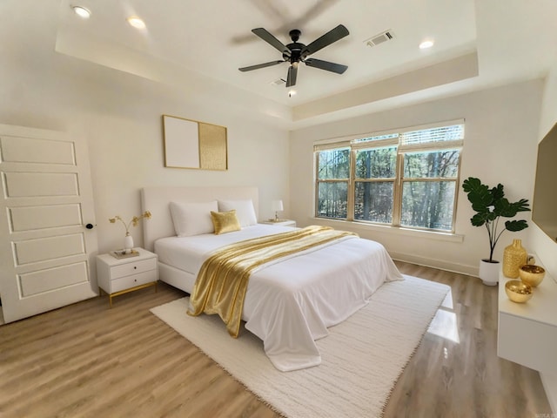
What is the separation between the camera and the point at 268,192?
16.7 ft

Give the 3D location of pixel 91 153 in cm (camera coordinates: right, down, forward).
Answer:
(-221, -65, 282)

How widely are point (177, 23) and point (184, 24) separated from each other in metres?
0.07

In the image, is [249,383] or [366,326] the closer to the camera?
[249,383]

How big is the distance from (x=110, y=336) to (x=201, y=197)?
7.05ft

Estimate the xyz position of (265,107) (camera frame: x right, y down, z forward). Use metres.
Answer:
(-0.24, -1.77, 4.16)

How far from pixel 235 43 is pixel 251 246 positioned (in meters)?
2.22

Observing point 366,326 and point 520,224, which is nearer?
point 366,326

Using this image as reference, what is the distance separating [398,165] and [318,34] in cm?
244

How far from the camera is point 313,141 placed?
16.5ft

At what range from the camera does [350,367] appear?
5.58ft

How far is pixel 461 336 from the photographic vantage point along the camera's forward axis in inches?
81.0

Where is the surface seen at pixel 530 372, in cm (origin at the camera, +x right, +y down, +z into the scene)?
(175, 114, 166)

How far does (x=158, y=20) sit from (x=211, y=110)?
1.65m

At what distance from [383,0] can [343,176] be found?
2.98 metres

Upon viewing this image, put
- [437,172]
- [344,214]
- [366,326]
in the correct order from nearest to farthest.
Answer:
[366,326]
[437,172]
[344,214]

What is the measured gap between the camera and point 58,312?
2477mm

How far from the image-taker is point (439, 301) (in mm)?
2629

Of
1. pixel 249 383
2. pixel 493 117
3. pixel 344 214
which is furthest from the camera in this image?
pixel 344 214

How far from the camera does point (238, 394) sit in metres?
1.51

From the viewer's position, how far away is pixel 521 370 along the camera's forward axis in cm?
167

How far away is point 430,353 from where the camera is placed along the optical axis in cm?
186
